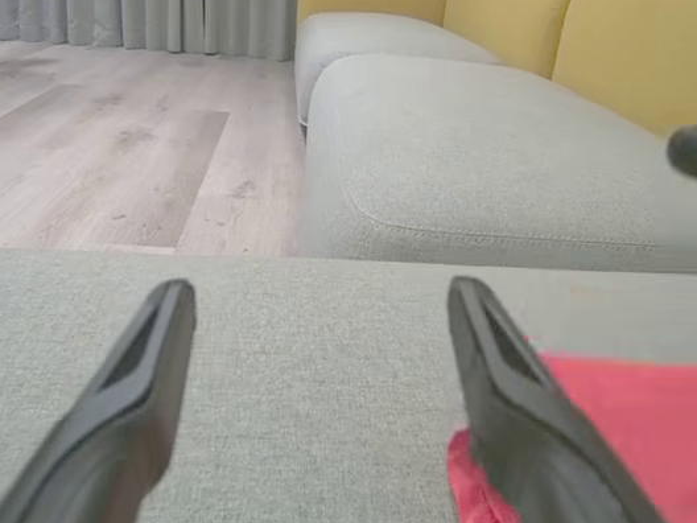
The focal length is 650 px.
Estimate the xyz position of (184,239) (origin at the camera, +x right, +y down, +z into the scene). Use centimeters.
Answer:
(-33.7, -4.5, 130.6)

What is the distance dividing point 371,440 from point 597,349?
5.83 inches

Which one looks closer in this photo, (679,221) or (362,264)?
(362,264)

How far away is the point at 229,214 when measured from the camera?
1464 millimetres

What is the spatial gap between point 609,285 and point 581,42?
47.66 inches

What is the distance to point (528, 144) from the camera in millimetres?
805

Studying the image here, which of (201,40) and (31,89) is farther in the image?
(201,40)

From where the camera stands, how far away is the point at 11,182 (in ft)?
4.922

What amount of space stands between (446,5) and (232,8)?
1.344 m

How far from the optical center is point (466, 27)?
234.9 centimetres

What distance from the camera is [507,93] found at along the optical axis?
112.2 cm

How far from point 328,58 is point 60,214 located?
80.7cm

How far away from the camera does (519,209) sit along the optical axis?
2.136 ft

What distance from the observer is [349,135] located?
2.905 ft

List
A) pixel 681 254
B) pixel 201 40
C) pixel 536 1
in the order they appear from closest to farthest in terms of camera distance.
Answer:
pixel 681 254 < pixel 536 1 < pixel 201 40

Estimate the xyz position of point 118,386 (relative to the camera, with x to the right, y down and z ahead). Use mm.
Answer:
(-29, 16, 80)

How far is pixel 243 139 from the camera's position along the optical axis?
2.024 meters

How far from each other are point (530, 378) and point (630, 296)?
371 millimetres

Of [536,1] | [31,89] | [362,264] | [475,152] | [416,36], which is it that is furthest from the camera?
[31,89]

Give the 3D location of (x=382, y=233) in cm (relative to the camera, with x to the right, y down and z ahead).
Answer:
(3.2, -2.8, 63.1)

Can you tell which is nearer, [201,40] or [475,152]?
[475,152]

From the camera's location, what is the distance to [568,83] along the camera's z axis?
1.527 meters

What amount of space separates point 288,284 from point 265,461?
0.164m
